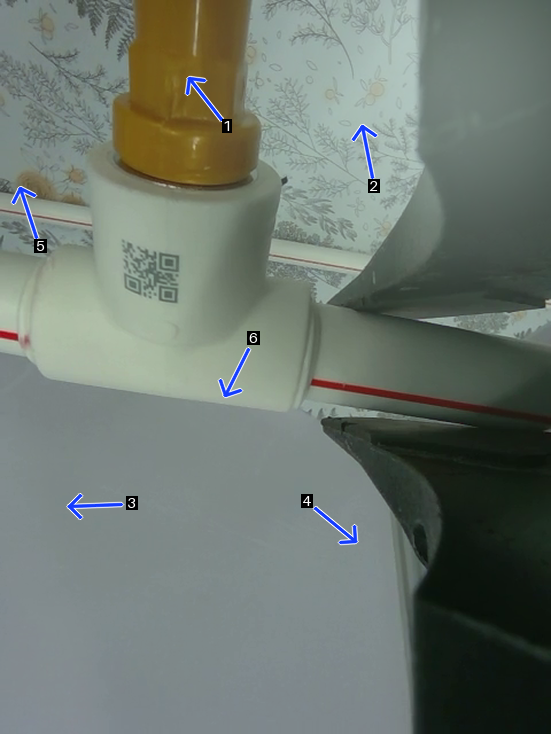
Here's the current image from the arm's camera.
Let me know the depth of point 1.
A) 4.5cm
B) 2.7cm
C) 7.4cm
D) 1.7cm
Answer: C
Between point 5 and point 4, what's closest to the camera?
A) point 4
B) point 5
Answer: B
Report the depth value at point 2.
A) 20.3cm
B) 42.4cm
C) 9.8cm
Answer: B
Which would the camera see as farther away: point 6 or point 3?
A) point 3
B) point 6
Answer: A
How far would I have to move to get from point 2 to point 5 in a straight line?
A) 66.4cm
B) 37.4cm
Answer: B
